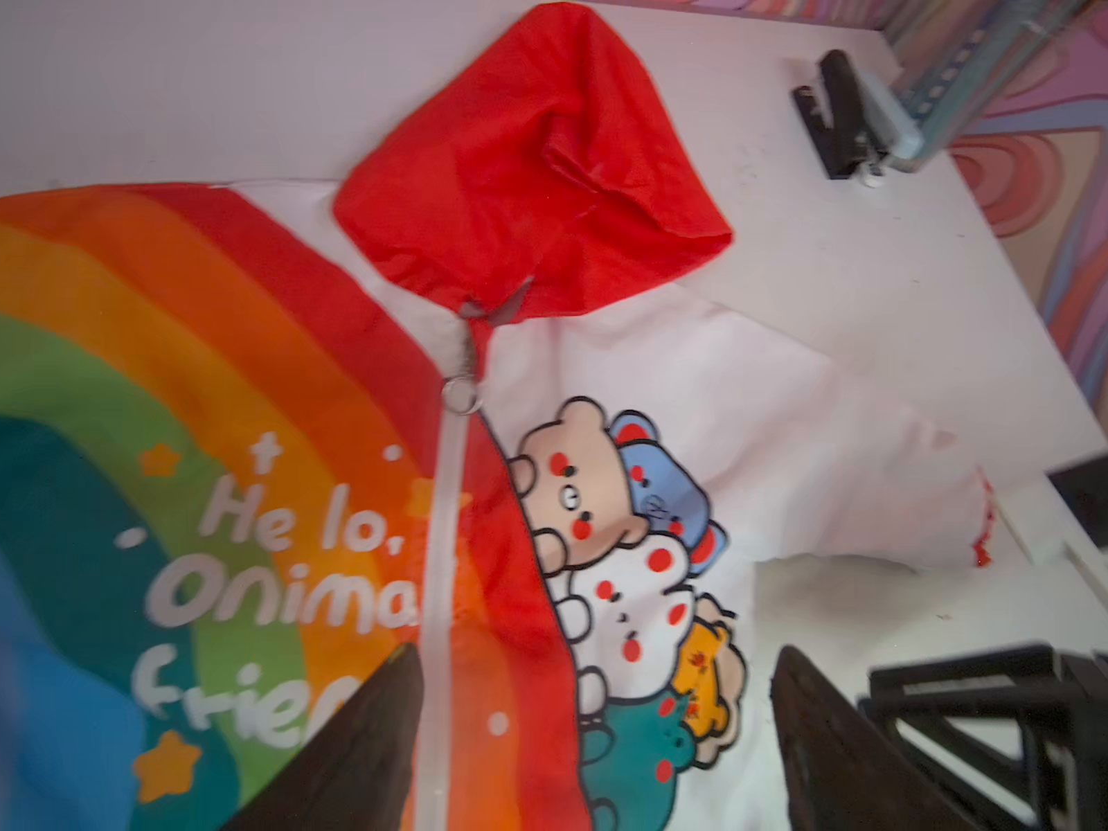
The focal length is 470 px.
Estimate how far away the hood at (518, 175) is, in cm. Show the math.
Actual size ≈ 17.2 cm
Opposite edges: (443, 90), (624, 297)
Apparent size = √((624 - 443)² + (297 - 90)²) = 275 px
Depth = focal length × actual size / apparent size = 470 × 17.2 / 275 = 29.4 cm
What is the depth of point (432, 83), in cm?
34.2
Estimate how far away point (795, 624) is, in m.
0.297
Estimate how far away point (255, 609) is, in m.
0.202
